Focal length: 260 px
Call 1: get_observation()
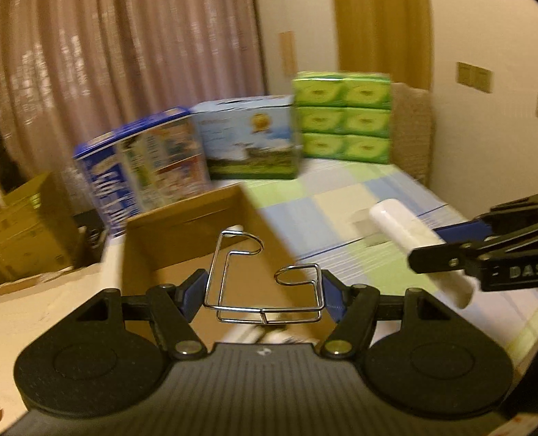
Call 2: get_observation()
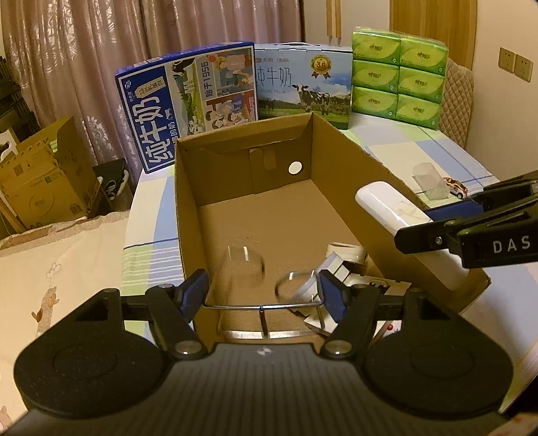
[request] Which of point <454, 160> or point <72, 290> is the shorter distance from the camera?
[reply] point <454, 160>
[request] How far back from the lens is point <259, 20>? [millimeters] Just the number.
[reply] 1105
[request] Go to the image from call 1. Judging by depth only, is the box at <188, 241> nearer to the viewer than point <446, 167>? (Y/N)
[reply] Y.
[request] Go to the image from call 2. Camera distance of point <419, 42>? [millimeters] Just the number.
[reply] 450
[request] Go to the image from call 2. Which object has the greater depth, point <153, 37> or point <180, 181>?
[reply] point <153, 37>
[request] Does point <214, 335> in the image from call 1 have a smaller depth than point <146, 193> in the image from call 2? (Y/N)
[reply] Y.
